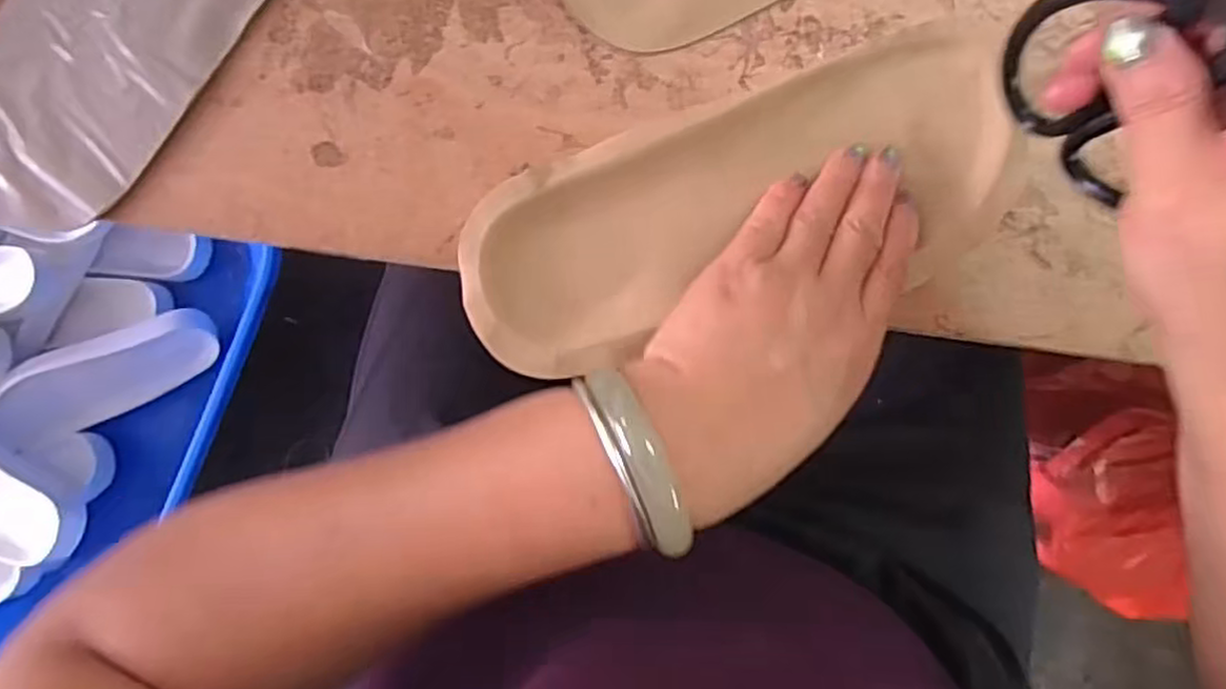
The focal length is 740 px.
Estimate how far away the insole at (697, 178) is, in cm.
31.5
